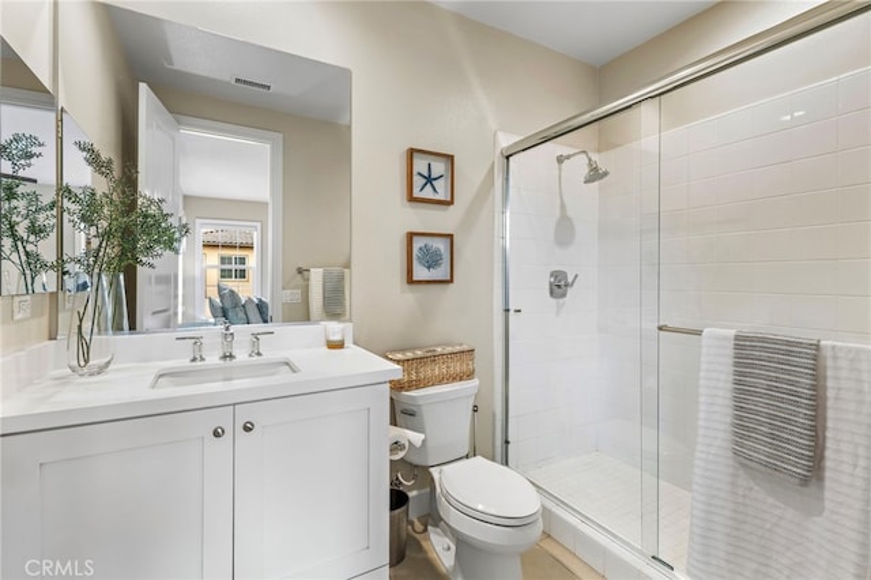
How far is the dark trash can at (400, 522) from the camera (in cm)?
175.7
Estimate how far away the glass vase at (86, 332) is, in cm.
131.8
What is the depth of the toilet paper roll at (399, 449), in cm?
165.2
